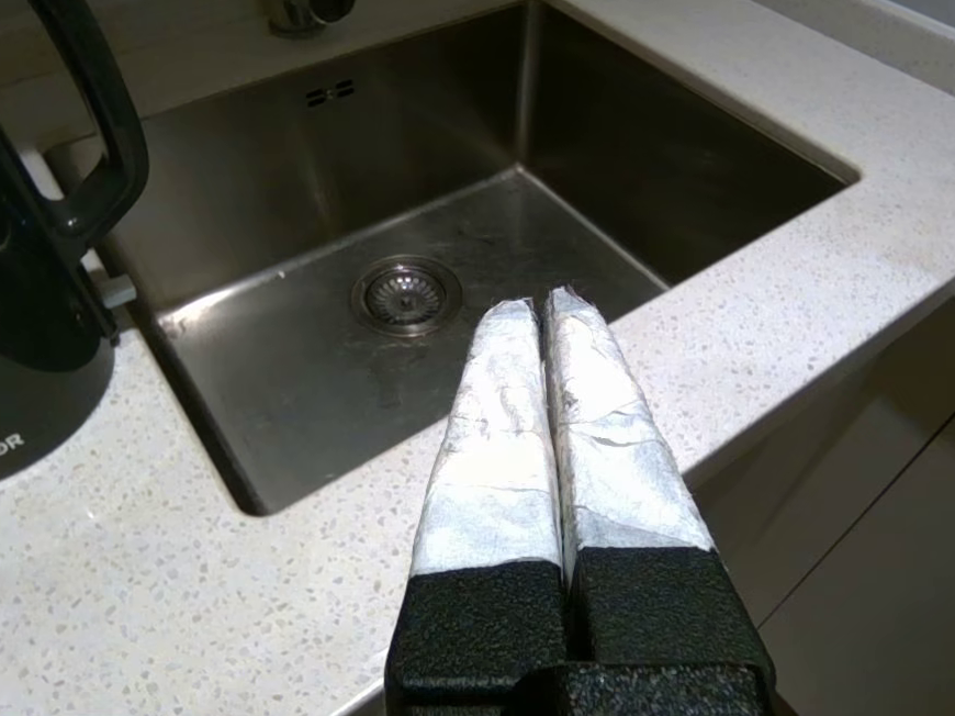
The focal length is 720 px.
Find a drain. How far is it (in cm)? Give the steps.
Location: (407, 295)
Edge pixels: (351, 296), (460, 296)
Span in the image = 460 - 351 = 109 px
Physical span ≈ 11.3 cm
Distance from the camera = focal length · physical span / span in the image = 720 · 11.3 / 109 = 74.6 cm
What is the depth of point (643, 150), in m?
0.71
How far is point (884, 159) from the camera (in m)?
0.55
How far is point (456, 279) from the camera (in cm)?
76.4
